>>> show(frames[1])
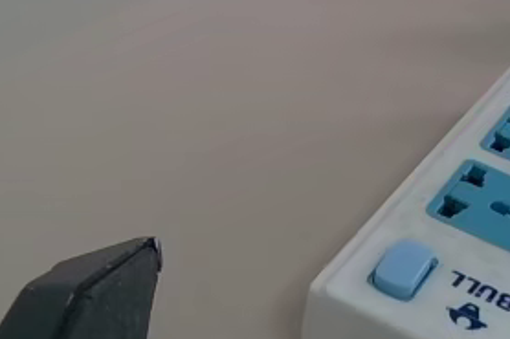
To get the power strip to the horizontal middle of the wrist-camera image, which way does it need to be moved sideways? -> left
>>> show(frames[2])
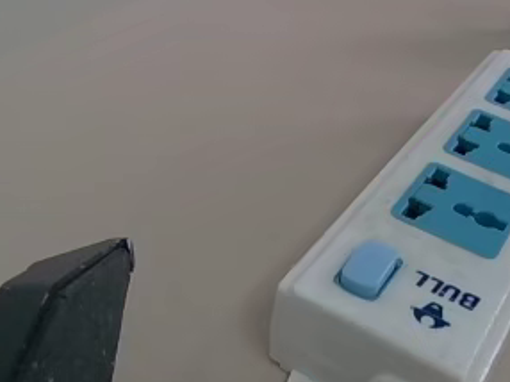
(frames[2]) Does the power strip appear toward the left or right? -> right
